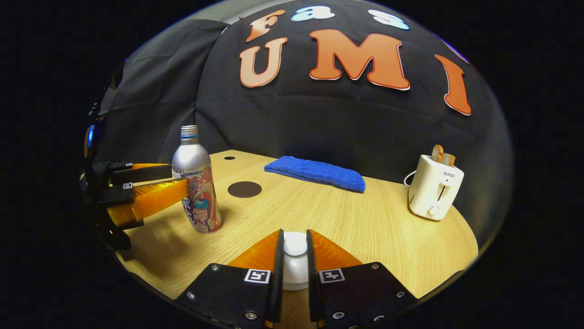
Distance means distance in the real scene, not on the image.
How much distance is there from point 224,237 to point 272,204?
14.6 cm

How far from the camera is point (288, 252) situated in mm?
103

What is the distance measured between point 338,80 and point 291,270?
55.8cm

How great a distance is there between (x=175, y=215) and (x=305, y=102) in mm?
565

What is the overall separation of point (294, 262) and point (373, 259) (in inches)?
6.44

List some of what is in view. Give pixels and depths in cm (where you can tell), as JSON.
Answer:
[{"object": "bottle", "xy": [197, 183], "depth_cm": 16.8}, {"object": "wooden table", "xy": [374, 228], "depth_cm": 23.9}, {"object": "white toaster", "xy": [435, 189]}, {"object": "folded blue cloth", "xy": [316, 172], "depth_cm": 47.3}, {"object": "dark round coaster", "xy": [244, 189], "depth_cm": 37.8}, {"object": "white teacup lid", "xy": [295, 269], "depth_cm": 8.8}]

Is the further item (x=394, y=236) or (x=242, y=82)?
(x=242, y=82)

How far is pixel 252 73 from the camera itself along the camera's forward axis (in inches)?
20.99

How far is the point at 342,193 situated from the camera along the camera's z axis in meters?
0.396

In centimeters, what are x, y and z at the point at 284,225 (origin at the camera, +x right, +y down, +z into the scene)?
(-1.8, 12.1, 25.4)

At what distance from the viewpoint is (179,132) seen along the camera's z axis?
2.190 feet

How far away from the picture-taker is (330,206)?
0.325m

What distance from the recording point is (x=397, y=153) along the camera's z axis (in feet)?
1.337

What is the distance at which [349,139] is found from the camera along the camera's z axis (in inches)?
18.91

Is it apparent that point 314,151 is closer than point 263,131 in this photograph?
Yes

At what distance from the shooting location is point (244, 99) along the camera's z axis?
0.610 meters

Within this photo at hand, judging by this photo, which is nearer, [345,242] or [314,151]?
[345,242]

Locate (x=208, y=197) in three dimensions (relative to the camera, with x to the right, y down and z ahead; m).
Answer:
(-0.127, 0.050, 0.187)
